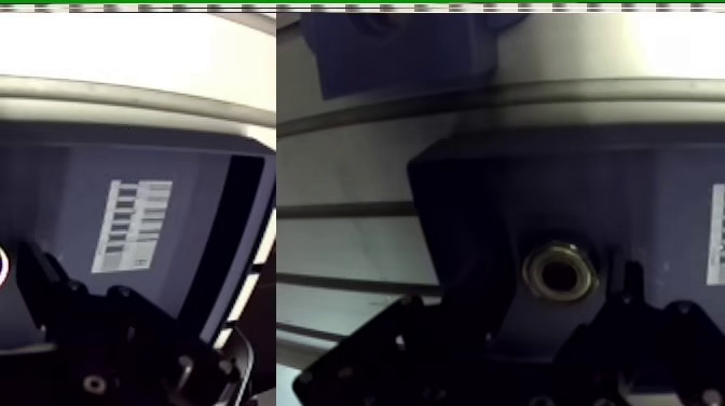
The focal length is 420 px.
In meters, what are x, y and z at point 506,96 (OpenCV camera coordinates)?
(0.063, -0.050, 0.163)

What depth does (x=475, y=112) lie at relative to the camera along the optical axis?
6.75 inches

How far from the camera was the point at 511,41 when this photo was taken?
0.145m

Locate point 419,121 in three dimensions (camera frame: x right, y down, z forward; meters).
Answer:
(0.027, -0.041, 0.181)

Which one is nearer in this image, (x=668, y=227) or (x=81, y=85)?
(x=668, y=227)

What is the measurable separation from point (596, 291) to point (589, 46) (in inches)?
4.23

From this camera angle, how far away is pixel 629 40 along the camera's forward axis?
136 millimetres

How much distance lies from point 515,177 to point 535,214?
0.062 ft

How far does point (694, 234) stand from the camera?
0.137 metres

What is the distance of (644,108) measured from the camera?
14.4cm

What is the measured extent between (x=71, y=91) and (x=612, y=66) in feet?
0.823

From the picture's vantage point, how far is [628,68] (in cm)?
14.0

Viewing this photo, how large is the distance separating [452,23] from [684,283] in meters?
0.155

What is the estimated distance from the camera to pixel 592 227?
0.156 m

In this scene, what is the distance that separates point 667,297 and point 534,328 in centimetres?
6.9

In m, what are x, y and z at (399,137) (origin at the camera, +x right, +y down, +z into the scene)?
(0.019, -0.035, 0.186)

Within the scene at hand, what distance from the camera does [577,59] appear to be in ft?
0.468

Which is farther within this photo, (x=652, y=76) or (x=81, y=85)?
(x=81, y=85)

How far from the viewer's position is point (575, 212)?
0.516 ft

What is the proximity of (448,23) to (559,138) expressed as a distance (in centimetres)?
6.5
